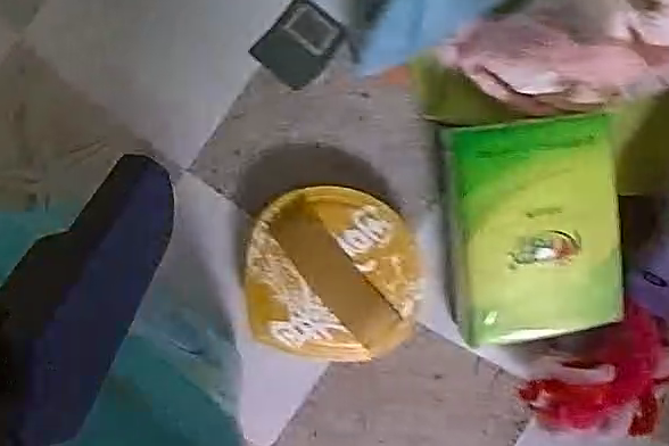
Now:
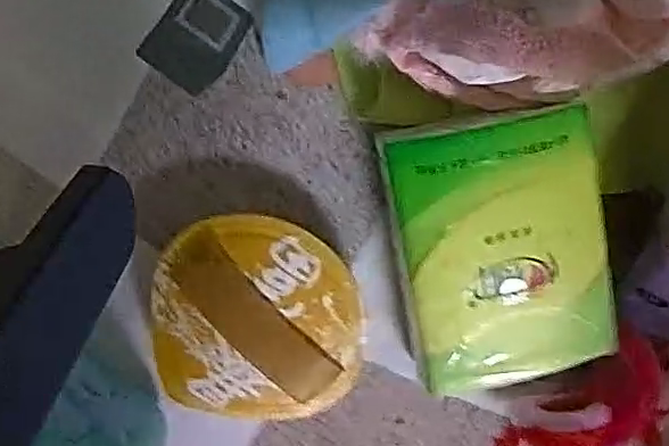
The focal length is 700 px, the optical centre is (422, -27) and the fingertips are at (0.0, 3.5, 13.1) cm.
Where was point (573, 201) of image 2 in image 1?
[596, 190]
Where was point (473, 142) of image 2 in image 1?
[523, 135]
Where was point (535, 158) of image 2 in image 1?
[568, 152]
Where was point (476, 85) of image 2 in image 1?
[524, 94]
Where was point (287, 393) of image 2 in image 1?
[354, 336]
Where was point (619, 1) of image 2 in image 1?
[642, 31]
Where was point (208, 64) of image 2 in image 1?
[308, 65]
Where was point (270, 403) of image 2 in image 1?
[339, 345]
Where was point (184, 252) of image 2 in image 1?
[281, 213]
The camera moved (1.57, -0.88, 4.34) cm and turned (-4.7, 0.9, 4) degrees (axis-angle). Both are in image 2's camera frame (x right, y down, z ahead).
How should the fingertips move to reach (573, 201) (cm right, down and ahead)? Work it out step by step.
Match in image 1: (596, 190)
Lens distortion: large, but it has little effect on this depth
Corrected for the turn = (596, 190) rotated by (4.7, -0.9, -4) degrees = (593, 116)
Parallax in y = 116 - 201 = -85 px
Pixels from centre = 116 - (-27) = 143 px
Depth = (focal length * move down - pixels from centre * move ahead) / parallax = (700 * (-0.88) - 143 * 4.34) / (-85) = (-616 - 620.62) / (-85) = -1236.62 / (-85) = 14.5 cm
Right of the camera ≈ 3.3 cm
Down from the camera ≈ 5.0 cm
From the fingertips = (right, down, depth) - fingertips = (3.3, 5.0, 14.5) - (0.0, 3.5, 13.1) = (3.3, 1.5, 1.4) cm
Would the fingertips close on that exact spot? no
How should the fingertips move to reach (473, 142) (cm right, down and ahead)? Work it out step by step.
Match in image 1: (523, 135)
Lens distortion: small
Corrected for the turn = (523, 135) rotated by (4.7, -0.9, -4) degrees = (519, 68)
Parallax in y = 68 - 142 = -74 px
Pixels from centre = 68 - (-27) = 95 px
Depth = (focal length * move down - pixels from centre * move ahead) / parallax = (700 * (-0.88) - 95 * 4.34) / (-74) = (-616 - 412.3) / (-74) = -1028.3 / (-74) = 13.9 cm
Right of the camera = (x - centre x) * depth / focal length = (473 - 422) * 13.9 / 700 = 1.0 cm
Down from the camera = (y - centre y) * depth / focal length = (142 - (-27)) * 13.9 / 700 = 3.4 cm
From the fingertips = (right, down, depth) - fingertips = (1.0, 3.4, 13.9) - (0.0, 3.5, 13.1) = (1.0, -0.1, 0.8) cm
Would the fingertips close on that exact spot? maybe
